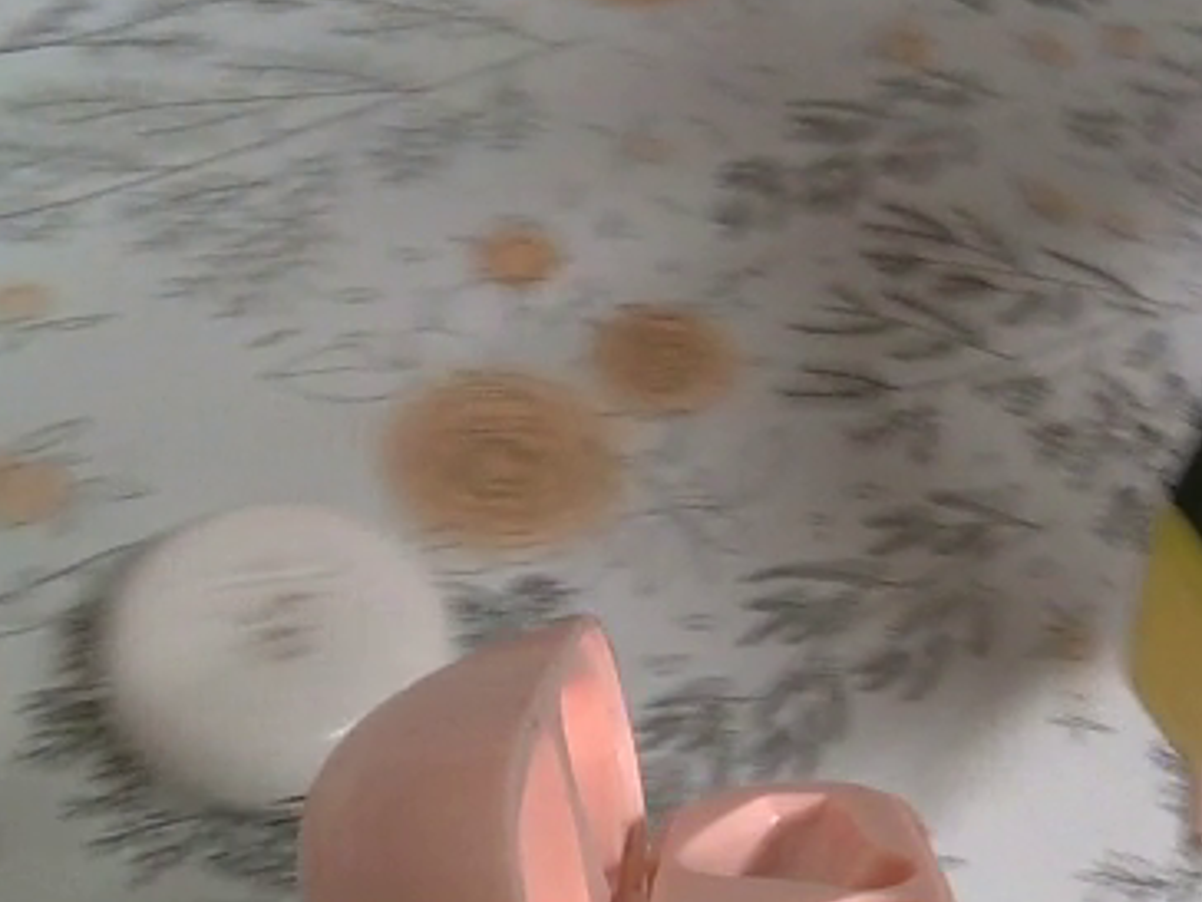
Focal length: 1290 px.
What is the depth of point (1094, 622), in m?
0.248
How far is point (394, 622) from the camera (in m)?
0.188
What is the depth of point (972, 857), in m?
0.213
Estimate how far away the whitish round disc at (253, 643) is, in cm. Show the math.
Physical span ≈ 4.6 cm
Edge pixels: (135, 754), (377, 529)
Span in pixels = √((377 − 135)² + (754 − 529)²) = 330 px
Distance = focal length × physical span ÷ span in pixels = 1290 × 4.6 ÷ 330 = 18.0 cm
